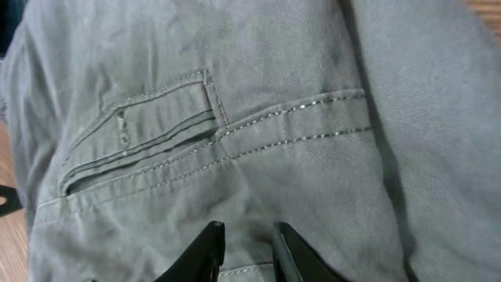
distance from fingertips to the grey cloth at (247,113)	5.3 cm.
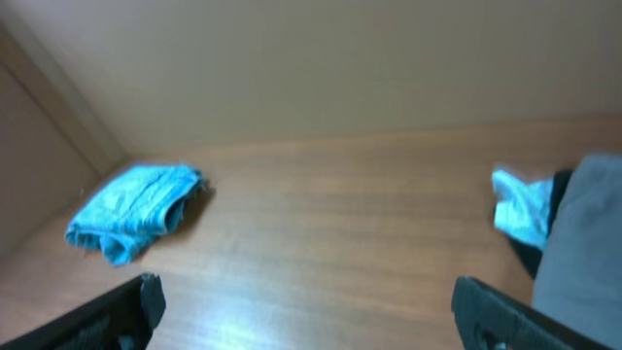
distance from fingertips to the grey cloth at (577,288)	31.3 cm.
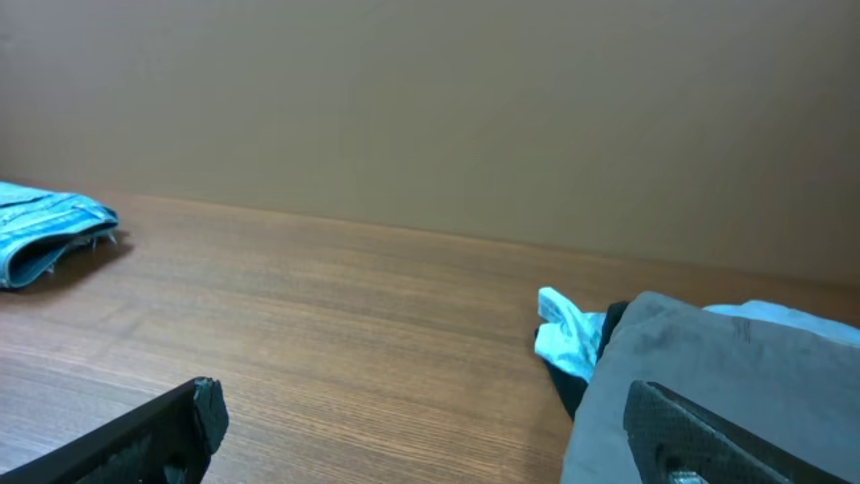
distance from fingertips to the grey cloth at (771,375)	37.9 cm.
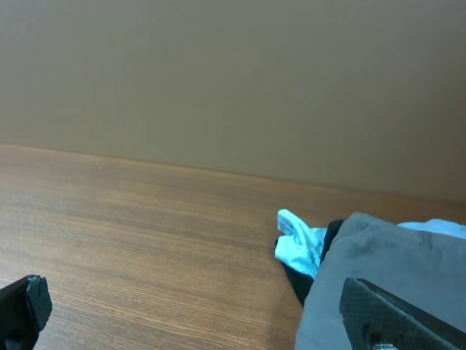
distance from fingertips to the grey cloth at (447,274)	38.0 cm.
